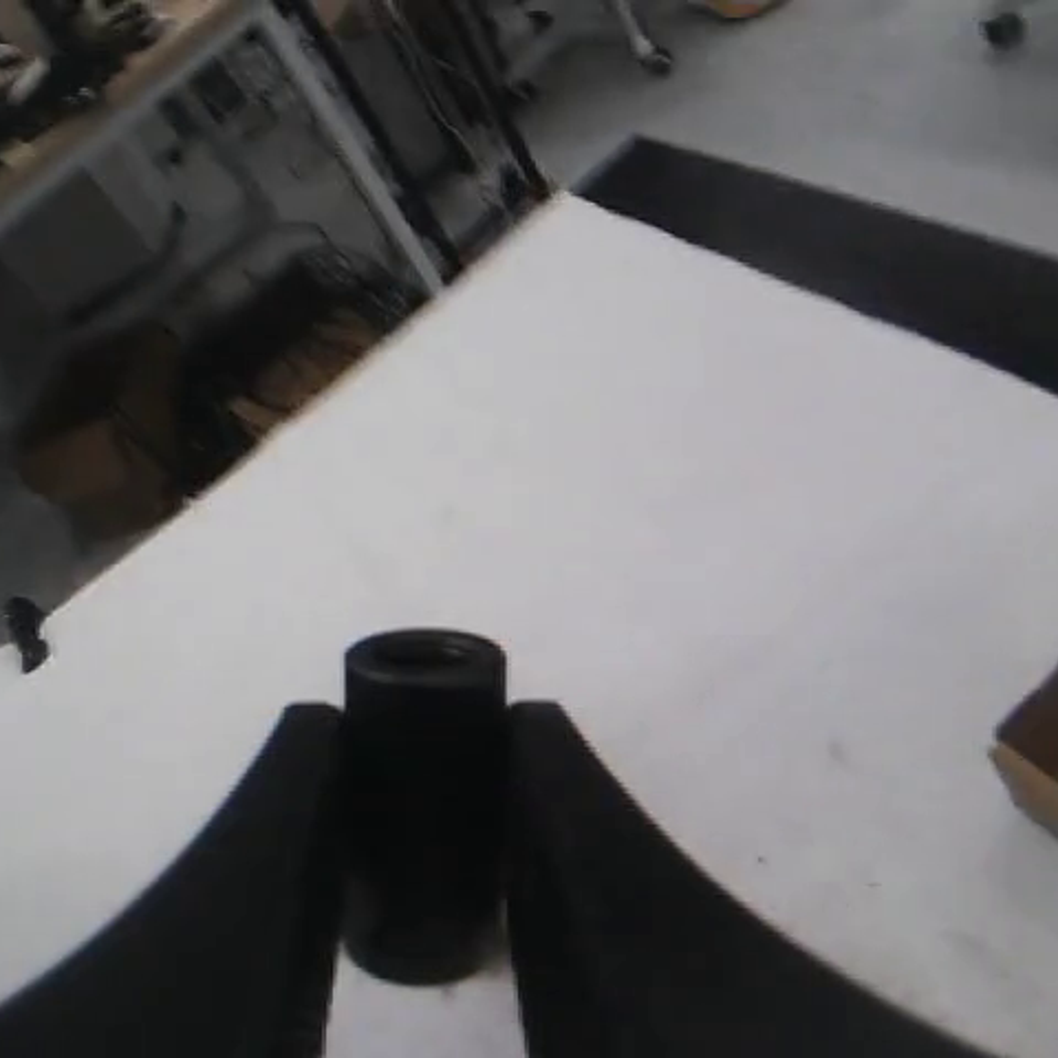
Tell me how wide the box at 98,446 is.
The estimated width of the box at 98,446 is 1.0 ft.
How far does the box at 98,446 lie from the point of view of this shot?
The depth of the box at 98,446 is 6.7 ft.
